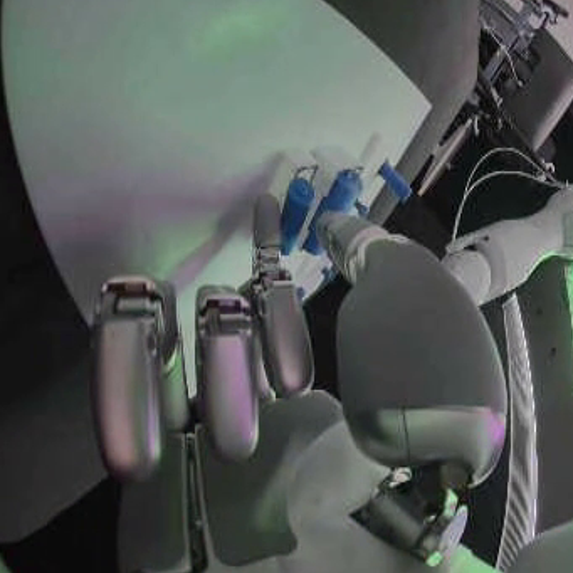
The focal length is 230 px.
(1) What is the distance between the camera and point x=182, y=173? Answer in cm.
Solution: about 8.1 cm
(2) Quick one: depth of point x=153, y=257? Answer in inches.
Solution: about 3.9 in
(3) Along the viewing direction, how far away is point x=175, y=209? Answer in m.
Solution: about 0.091 m
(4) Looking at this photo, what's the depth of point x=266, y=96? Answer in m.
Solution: about 0.083 m
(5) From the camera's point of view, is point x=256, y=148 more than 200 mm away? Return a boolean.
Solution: false
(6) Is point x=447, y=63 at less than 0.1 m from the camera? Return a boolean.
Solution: false
